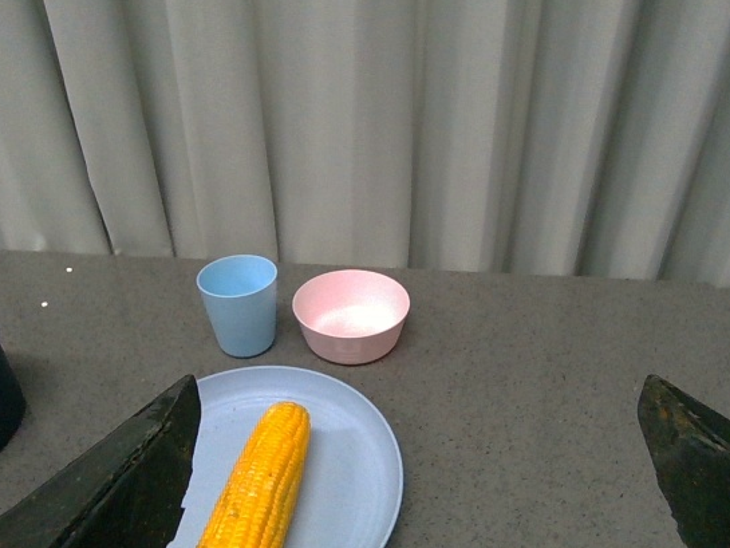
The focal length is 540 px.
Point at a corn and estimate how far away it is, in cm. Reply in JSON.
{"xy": [244, 536], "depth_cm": 31.8}
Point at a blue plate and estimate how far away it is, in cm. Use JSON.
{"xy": [351, 493], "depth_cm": 39.7}
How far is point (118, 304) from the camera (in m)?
0.623
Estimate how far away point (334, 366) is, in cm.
53.3
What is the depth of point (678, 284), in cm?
66.1
